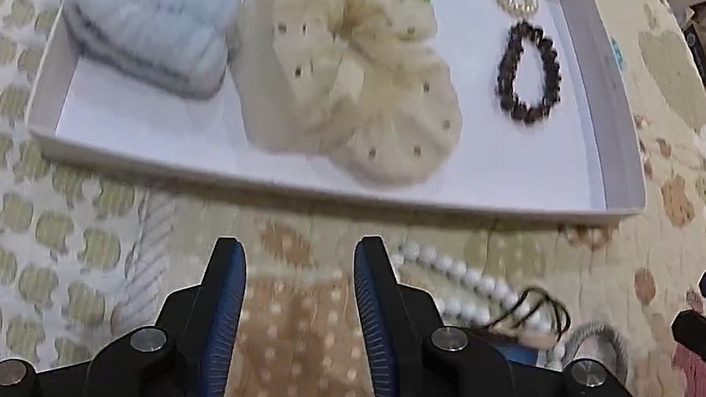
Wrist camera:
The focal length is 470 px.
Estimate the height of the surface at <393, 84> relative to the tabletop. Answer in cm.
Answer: 3.1
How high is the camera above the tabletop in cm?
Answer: 20.8
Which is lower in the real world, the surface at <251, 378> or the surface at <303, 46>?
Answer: surface at <251, 378>
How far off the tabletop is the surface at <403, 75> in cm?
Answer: 3.1
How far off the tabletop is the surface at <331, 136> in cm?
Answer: 2.1
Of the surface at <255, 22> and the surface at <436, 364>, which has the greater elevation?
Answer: surface at <436, 364>
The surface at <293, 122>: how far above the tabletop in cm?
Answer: 2.2
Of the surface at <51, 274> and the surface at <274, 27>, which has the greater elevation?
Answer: surface at <274, 27>
